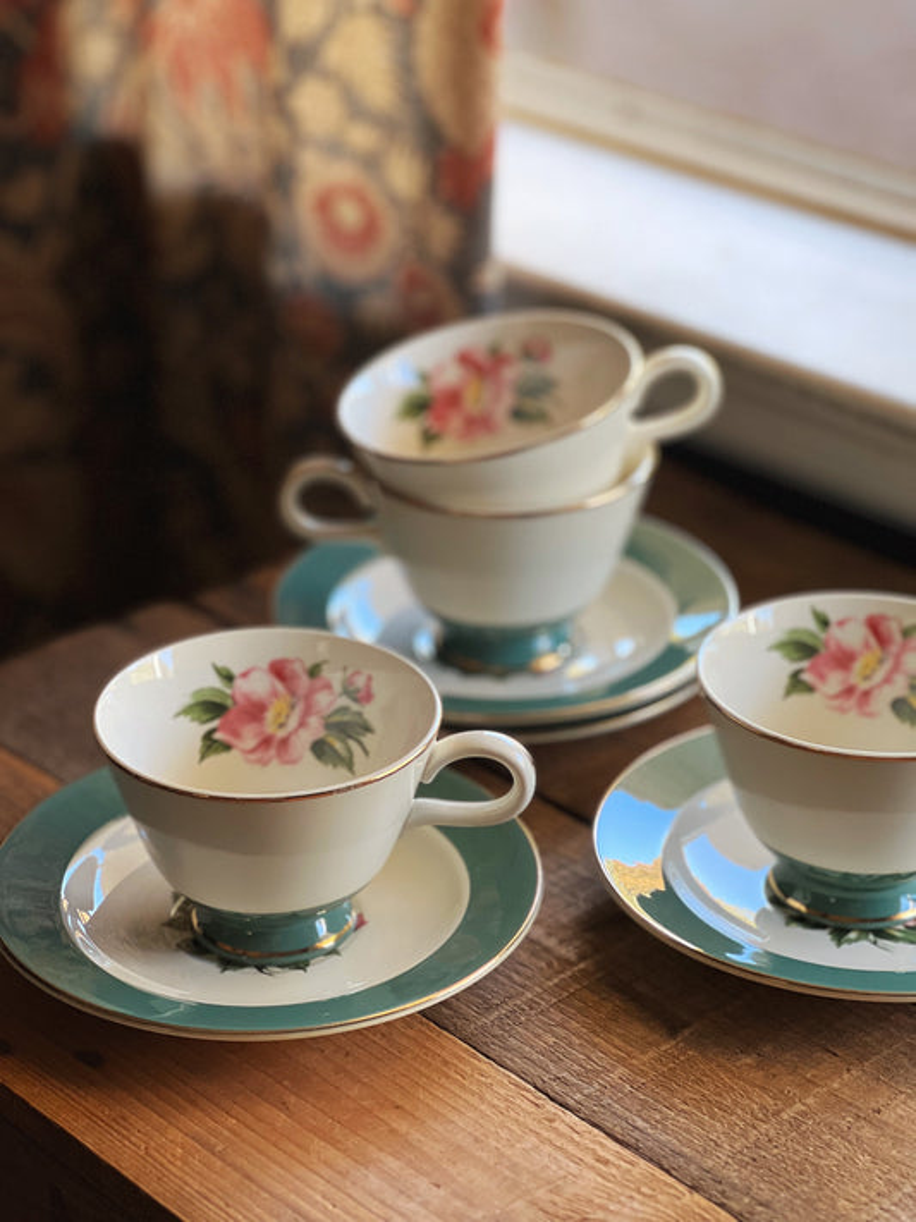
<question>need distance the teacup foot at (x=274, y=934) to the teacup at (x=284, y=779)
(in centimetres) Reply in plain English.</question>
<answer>Estimated: 5.3 centimetres.</answer>
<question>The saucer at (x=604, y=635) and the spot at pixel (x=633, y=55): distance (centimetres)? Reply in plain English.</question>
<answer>roughly 36.8 centimetres</answer>
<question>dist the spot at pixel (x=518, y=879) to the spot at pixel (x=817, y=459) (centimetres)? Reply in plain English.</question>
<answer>It's about 34.4 centimetres.</answer>
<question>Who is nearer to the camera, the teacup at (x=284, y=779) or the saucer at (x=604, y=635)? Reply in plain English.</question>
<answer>The teacup, by the look of it.</answer>
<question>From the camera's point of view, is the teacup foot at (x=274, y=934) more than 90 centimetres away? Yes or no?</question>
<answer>No</answer>
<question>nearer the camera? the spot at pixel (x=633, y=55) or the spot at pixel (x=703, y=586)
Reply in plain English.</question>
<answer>The spot at pixel (x=703, y=586).</answer>
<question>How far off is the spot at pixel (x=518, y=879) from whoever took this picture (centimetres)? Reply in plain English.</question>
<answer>Looks like 70.2 centimetres.</answer>
